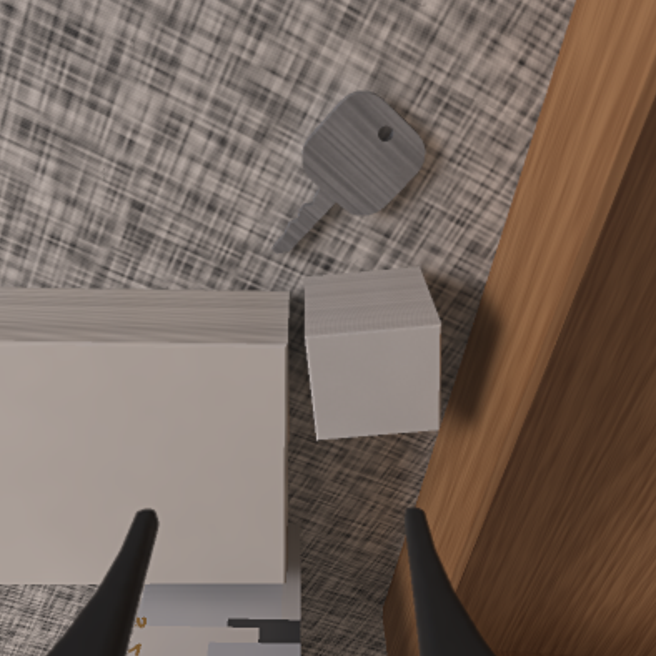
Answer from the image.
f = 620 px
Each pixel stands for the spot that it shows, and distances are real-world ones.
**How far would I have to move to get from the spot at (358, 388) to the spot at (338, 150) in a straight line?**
Around 6 cm.

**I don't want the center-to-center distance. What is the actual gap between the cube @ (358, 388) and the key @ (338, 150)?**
Around 1 cm.

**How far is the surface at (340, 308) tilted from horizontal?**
Around 90°.

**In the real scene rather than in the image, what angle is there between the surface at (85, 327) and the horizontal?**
Around 90°.

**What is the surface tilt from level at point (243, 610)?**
Around 90°.

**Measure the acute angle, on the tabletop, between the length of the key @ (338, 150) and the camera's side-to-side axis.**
Around 48°.

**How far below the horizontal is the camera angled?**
Around 59°.

